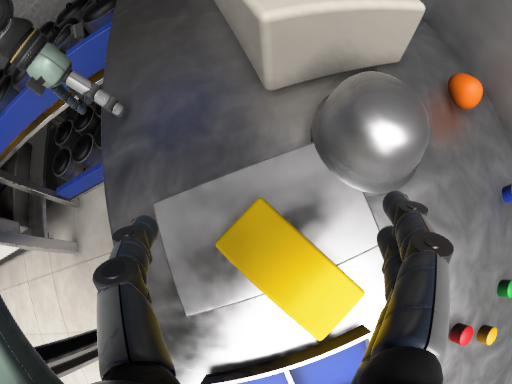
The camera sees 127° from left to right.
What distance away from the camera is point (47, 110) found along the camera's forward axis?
1.945 ft

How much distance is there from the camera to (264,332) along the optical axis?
207mm

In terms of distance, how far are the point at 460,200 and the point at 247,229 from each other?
27.7cm

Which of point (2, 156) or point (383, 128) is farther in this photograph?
point (2, 156)

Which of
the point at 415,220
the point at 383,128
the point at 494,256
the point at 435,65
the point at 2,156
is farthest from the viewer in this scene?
the point at 2,156

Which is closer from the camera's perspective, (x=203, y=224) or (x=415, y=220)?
(x=415, y=220)

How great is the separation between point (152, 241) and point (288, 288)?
0.116 m

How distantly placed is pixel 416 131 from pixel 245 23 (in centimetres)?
21.3

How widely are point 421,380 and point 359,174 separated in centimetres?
20.6

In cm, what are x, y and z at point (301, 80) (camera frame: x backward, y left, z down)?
(-26.6, -5.8, -14.1)

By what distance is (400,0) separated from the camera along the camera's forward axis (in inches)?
6.49

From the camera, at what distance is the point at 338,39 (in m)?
0.209

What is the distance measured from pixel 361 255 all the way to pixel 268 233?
0.108 meters

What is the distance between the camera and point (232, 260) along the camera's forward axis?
189 millimetres

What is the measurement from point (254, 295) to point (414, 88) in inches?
13.93

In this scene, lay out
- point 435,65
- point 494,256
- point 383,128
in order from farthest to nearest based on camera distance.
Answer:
point 435,65, point 494,256, point 383,128

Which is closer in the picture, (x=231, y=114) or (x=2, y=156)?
(x=231, y=114)

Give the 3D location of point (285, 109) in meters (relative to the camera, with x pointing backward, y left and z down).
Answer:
(-0.269, -0.036, -0.101)

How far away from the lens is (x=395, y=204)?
0.103m

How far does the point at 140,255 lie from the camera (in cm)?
9.3

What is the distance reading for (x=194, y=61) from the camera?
306 mm

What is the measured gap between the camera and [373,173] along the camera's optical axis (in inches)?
7.82

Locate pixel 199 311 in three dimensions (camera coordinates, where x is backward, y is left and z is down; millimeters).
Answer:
(-207, 57, 120)
